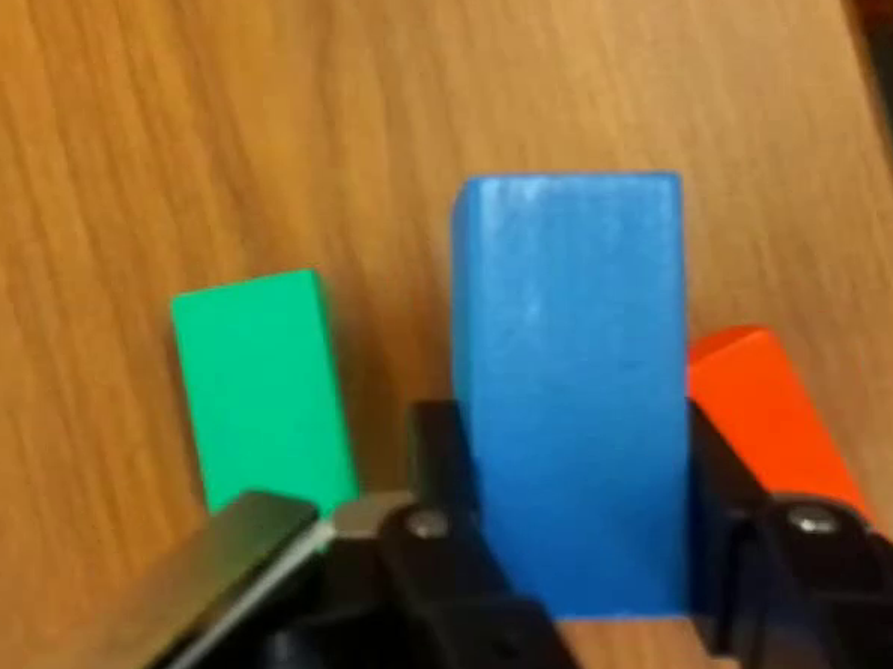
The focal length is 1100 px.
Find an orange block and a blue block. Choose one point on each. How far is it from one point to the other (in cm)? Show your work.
Orange block: pixel (747, 391), depth ≈ 20.6 cm
Blue block: pixel (567, 241), depth ≈ 15.5 cm
Difference in the image plane ≈ 4.8 cm
Depth difference = 20.6 - 15.5 = 5.1 cm
Distance = sqrt(difference in the image plane^2 + depth difference^2) = sqrt(4.8^2 + 5.1^2) = 7.0 cm
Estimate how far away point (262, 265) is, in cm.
24.9
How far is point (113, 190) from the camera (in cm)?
25.2
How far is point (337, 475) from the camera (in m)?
0.219
